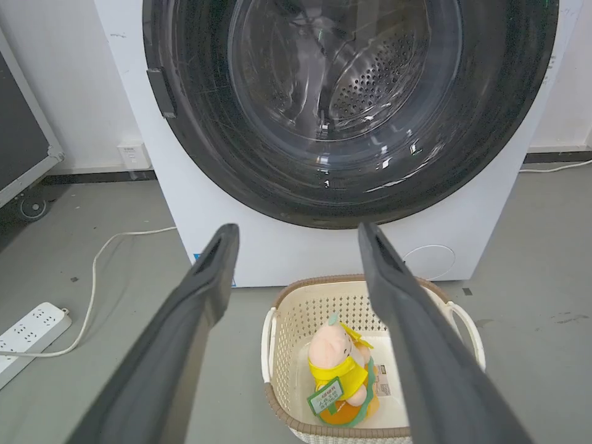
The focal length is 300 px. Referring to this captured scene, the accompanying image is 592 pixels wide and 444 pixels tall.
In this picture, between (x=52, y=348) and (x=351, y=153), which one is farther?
(x=52, y=348)

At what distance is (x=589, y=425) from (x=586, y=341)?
0.170 meters

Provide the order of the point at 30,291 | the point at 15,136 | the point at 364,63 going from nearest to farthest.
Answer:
1. the point at 364,63
2. the point at 30,291
3. the point at 15,136

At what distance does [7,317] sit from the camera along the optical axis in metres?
0.718

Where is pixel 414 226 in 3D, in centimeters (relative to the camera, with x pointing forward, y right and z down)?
(55.5, 22.0, 0.8)

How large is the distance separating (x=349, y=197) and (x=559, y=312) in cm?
54.4

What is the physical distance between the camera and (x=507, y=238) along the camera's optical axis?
2.564 ft

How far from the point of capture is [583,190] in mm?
905

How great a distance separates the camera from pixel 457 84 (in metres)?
0.380

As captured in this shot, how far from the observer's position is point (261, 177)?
1.527ft

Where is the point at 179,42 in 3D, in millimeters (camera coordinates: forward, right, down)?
(359, -143, -220)

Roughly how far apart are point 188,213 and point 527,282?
76.1cm

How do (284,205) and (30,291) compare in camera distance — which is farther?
(30,291)

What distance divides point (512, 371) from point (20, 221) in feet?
4.811

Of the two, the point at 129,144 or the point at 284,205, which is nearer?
the point at 284,205

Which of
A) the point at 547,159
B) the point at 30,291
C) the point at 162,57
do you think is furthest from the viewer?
the point at 547,159

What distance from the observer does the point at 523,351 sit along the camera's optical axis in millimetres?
553

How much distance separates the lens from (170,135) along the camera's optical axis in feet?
1.483

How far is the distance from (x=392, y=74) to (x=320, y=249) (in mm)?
334

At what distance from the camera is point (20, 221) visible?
1035 millimetres

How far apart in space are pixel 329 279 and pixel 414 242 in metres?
0.192

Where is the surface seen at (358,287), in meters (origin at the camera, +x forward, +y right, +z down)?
(0.537, 0.110, 0.117)

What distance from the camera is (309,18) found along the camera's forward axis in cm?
38.9
